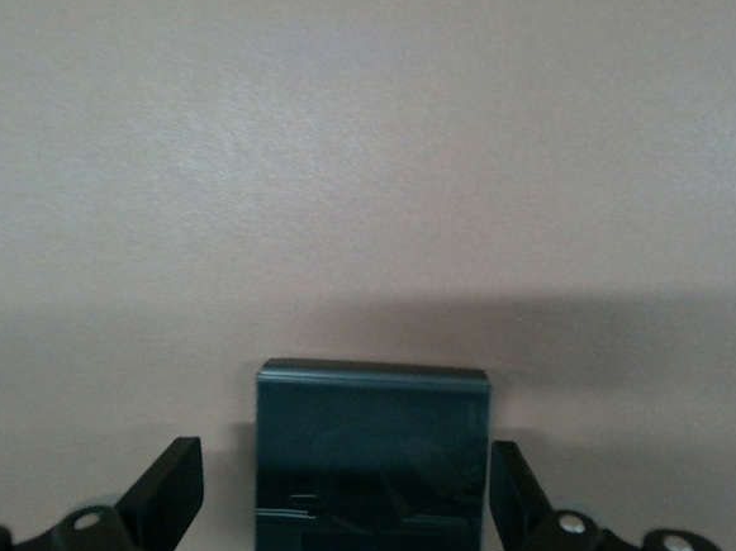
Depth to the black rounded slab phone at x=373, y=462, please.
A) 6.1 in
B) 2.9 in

A

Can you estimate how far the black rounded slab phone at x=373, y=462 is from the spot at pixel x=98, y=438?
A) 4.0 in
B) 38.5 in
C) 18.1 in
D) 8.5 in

A

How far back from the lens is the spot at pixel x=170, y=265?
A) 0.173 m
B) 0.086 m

A

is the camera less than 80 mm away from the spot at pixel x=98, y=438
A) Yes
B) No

B

